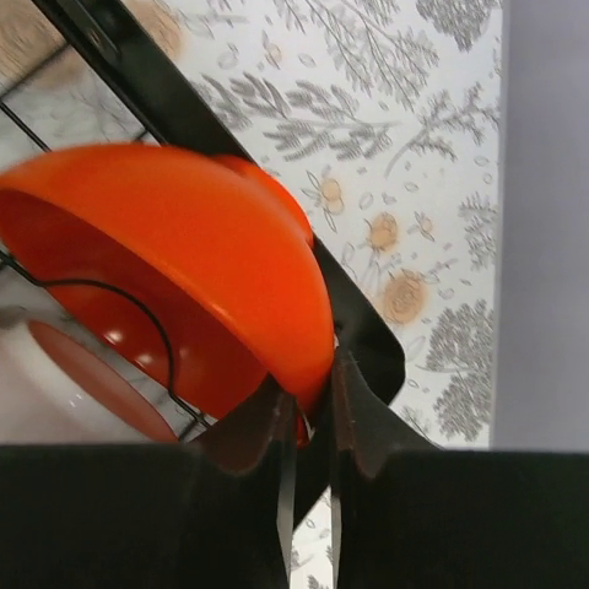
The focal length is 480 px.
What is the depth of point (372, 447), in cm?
7.7
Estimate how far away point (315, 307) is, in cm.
11.7
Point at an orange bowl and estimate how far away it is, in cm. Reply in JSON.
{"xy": [200, 236], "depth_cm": 9.9}
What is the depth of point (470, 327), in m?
0.298
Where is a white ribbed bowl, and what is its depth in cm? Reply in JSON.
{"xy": [17, 385], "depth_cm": 10.3}
